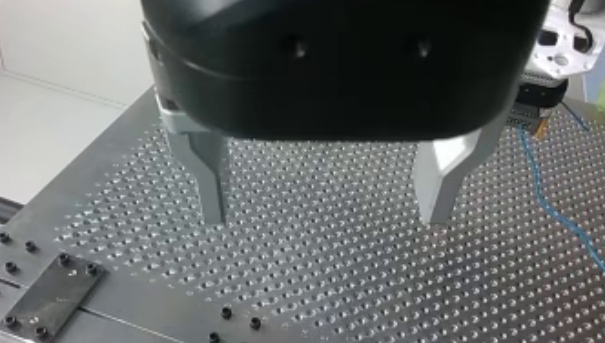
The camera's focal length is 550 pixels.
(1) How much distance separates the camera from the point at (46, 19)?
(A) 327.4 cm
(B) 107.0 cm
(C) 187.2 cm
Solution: C
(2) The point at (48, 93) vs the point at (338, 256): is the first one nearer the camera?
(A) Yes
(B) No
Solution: B
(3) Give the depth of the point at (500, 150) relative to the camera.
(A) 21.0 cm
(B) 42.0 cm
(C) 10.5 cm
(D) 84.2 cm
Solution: D
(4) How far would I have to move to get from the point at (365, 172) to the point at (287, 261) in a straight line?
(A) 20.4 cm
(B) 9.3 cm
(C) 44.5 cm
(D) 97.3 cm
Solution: A
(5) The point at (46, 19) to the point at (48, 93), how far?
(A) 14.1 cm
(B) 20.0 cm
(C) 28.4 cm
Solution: C
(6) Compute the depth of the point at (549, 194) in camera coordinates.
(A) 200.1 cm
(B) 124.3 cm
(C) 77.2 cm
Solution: C
